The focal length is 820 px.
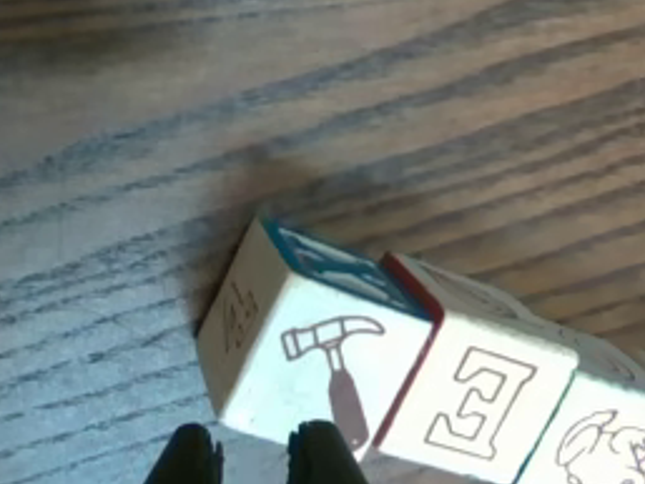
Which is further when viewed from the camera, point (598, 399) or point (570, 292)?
point (570, 292)

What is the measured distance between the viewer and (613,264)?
0.620ft

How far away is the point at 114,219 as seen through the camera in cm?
15.3

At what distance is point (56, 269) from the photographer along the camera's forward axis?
0.501ft

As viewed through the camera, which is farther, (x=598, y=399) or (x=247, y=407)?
(x=598, y=399)

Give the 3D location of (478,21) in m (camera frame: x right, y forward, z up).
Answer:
(0.030, 0.159, 0.043)

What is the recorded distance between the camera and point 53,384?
0.161 metres

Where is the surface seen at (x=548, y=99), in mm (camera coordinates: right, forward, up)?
(45, 169, 29)

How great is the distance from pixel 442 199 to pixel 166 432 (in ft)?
0.247

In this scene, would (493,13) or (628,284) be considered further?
(628,284)

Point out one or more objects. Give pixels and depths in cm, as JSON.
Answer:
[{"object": "animal block", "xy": [603, 457], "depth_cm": 16.6}, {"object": "hammer-marked block", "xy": [314, 357], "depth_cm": 14.0}]

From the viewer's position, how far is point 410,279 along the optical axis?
0.160m

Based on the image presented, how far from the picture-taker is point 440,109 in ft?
0.536

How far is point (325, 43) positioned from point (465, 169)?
0.132 ft

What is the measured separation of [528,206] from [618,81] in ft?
0.103

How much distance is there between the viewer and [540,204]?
178 millimetres

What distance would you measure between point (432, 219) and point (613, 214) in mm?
42

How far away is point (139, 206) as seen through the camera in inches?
6.03
